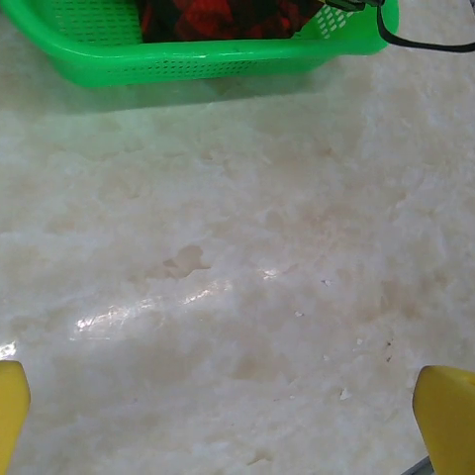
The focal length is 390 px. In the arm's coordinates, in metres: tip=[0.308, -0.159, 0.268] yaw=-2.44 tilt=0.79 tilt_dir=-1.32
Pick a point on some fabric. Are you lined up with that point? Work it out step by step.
Fabric: at (168, 20)
Where the gripper would land if lowered straight down: (97, 349)
Gap right in the image ~ 0.032 m
Gap up in the image ~ 0.284 m
Image right, in the arm's axes = (cos(yaw), sin(yaw)) = (cos(-2.44), sin(-2.44)) = (-0.764, -0.645)
Image up, in the arm's axes = (-sin(yaw), cos(yaw)) = (0.645, -0.764)
Move = gap right * image right + gap up * image up = 0.032 * (-0.764, -0.645) + 0.284 * (0.645, -0.764) = (0.159, -0.238) m
New position = tip + move = (0.308, -0.159) + (0.159, -0.238) = (0.467, -0.397) m
Length of the move = sqrt(0.159**2 + (-0.238)**2) = 0.286 m
Lined up (within 0.02 m)? 0.286 >= 0.02, so no
